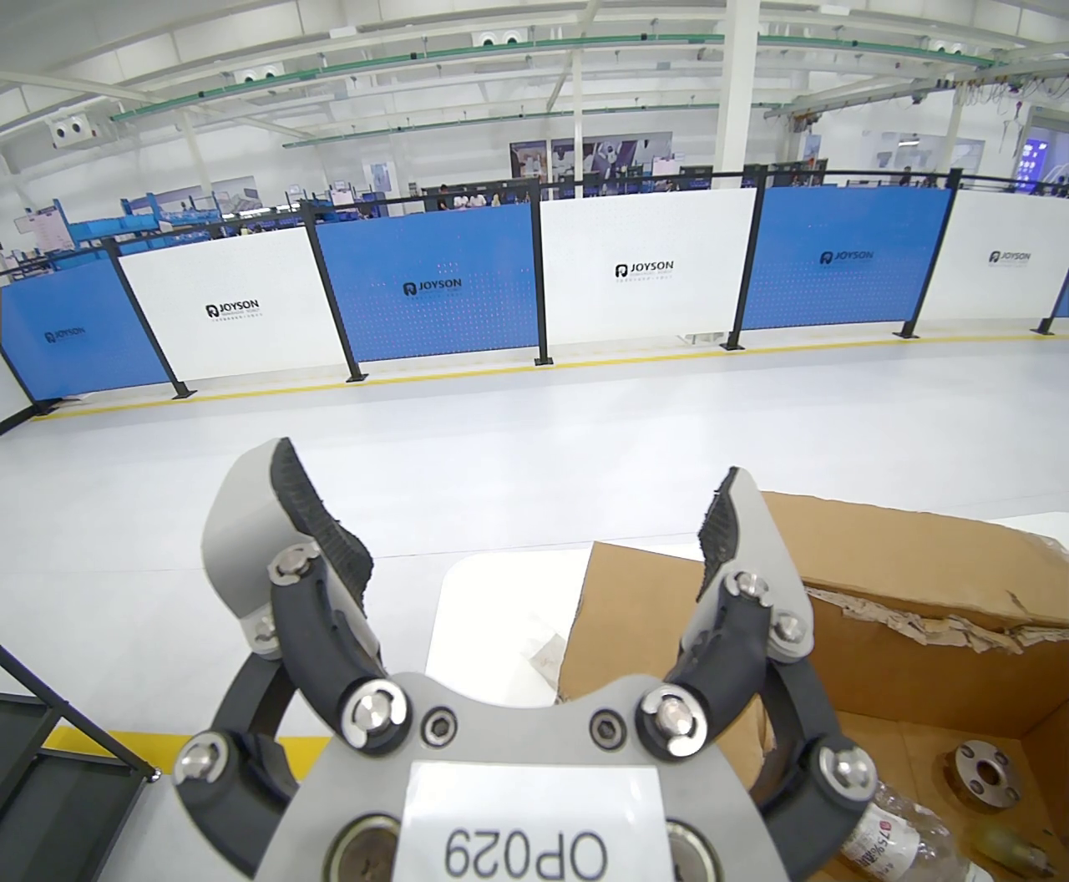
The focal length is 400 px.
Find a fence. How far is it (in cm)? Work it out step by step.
Location: (681, 252)
Edge pixels: (527, 183), (541, 363)
Span in pixels = sqrt((541 - 527)^2 + (363 - 183)^2) = 181 px
Real span: about 111.8 cm
Depth = focal length * real span / span in pixels = 400 * 111.8 / 181 = 247.1 cm
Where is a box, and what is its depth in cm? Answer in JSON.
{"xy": [940, 623], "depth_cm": 27.0}
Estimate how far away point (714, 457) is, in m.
1.803
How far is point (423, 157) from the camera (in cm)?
772.1
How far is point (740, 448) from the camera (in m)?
1.861
